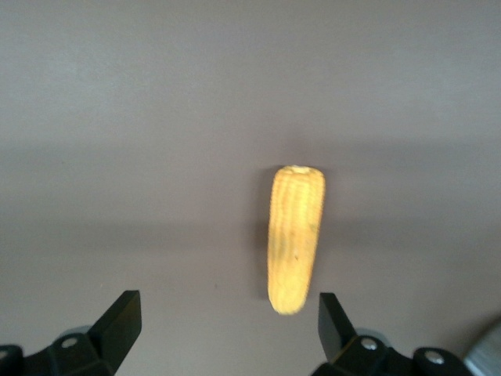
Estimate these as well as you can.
Planning a pinch grasp on the corn at <298, 191>: how wide is it? Reply in plain English.
About 1.9 inches across.
